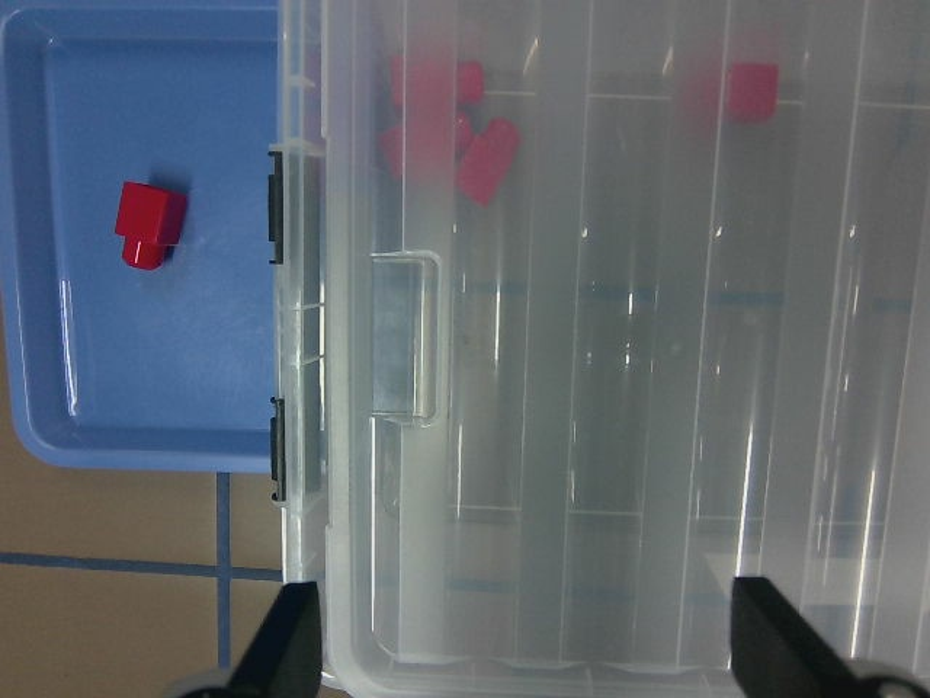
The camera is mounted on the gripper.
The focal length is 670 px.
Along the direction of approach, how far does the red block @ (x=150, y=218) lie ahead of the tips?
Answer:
Around 0.314 metres forward.
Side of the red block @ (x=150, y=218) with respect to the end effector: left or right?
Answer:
Left, judging by the image.
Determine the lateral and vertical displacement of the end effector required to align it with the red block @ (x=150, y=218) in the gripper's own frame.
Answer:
Shift 0.233 metres left and 0.114 metres up.
